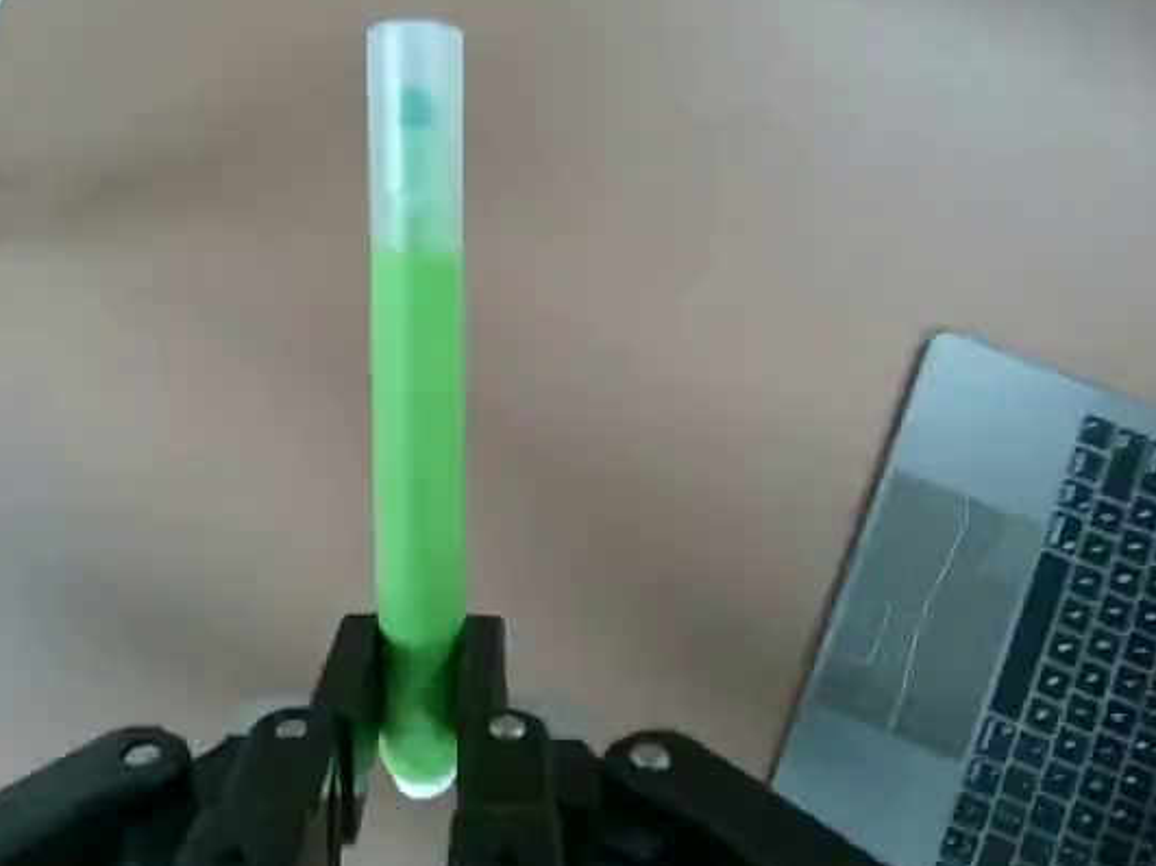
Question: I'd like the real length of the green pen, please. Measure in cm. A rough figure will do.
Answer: ~13 cm

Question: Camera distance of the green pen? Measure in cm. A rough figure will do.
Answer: ~13 cm

